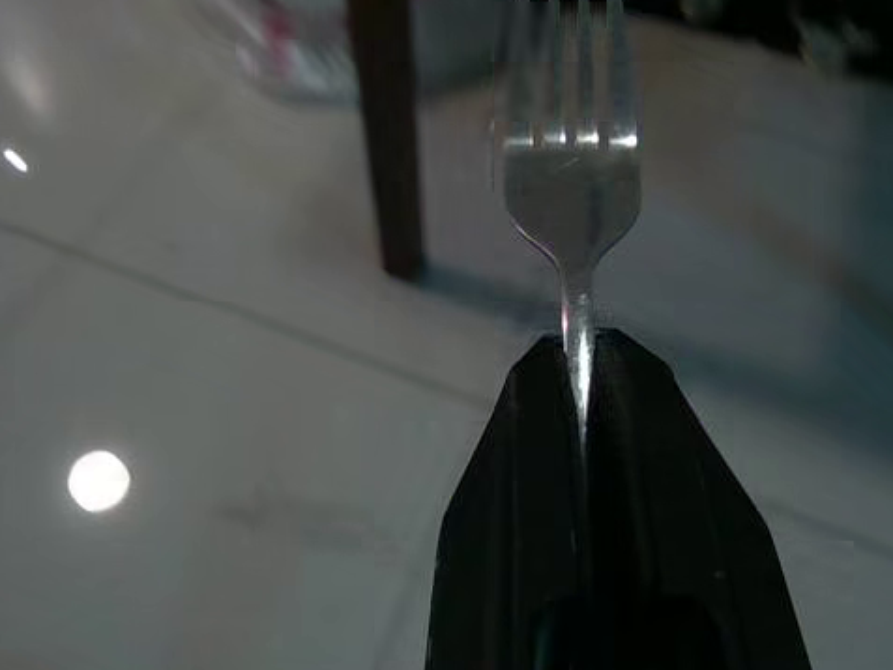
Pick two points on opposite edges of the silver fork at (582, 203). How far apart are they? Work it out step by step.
Physical span ≈ 2.3 cm
Opposite edges: (505, 206), (640, 201)
Span in pixels = √((640 − 505)² + (206 − 201)²) = 135 px
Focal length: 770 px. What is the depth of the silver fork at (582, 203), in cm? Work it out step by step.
Depth = focal length × physical span / span in pixels = 770 × 2.3 / 135 = 13.1 cm
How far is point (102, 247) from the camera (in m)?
0.936
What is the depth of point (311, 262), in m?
0.933
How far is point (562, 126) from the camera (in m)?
0.128
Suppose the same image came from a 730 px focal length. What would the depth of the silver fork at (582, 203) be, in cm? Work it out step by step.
Depth = focal length × physical span / span in pixels = 730 × 2.3 / 135 = 12.4 cm
